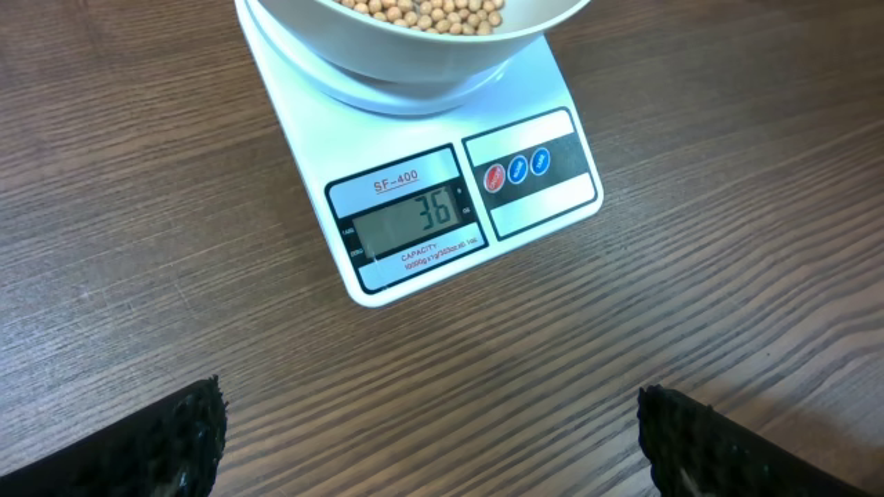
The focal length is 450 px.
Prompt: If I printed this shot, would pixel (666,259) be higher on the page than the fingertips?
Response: yes

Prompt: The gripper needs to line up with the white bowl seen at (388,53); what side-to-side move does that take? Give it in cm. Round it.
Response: 2 centimetres left

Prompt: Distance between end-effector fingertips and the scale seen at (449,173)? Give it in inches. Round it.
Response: 6 inches

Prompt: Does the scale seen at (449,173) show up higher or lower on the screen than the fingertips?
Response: higher

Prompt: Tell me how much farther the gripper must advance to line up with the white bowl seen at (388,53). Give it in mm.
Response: 96 millimetres

